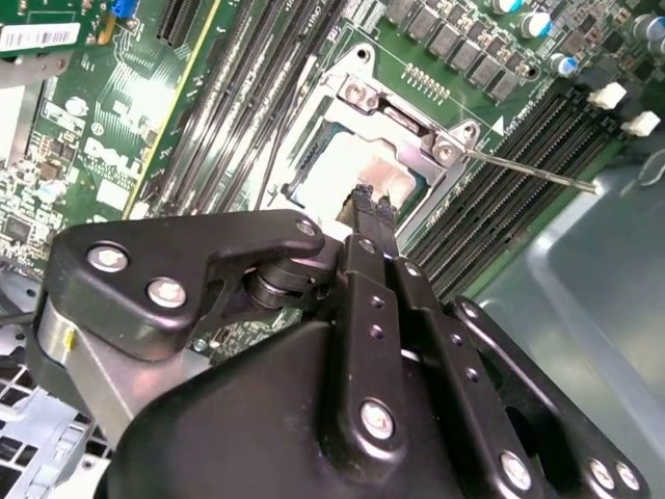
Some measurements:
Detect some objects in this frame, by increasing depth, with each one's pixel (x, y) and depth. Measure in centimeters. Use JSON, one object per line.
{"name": "black memory slot", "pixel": [178, 17], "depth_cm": 15.0}
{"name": "black memory slot", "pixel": [330, 17], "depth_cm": 15.7}
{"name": "green computer motherboard", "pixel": [162, 107], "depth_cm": 17.7}

